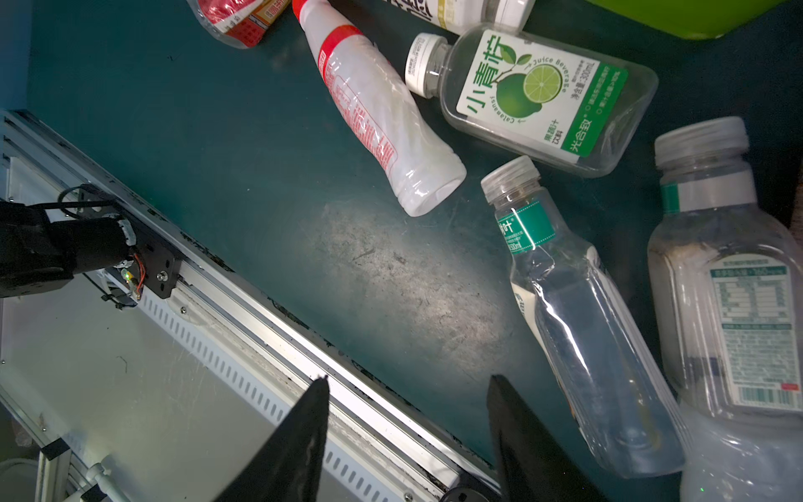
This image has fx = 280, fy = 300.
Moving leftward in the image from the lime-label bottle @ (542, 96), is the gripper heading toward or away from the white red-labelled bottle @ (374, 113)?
toward
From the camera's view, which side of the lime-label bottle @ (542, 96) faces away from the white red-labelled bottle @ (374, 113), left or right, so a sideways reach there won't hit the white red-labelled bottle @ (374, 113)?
right
